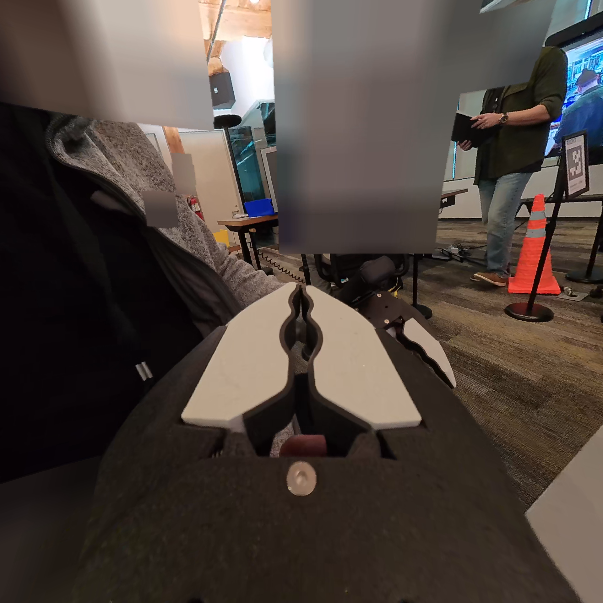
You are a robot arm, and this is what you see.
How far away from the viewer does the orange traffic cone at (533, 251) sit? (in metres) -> Roughly 1.88 meters.
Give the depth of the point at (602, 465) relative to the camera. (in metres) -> 0.15 meters, roughly.
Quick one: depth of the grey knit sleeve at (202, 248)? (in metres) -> Roughly 0.33 meters.
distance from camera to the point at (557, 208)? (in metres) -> That's 1.41 meters.
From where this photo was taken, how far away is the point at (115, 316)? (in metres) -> The point at (115, 316) sits about 0.26 meters away.
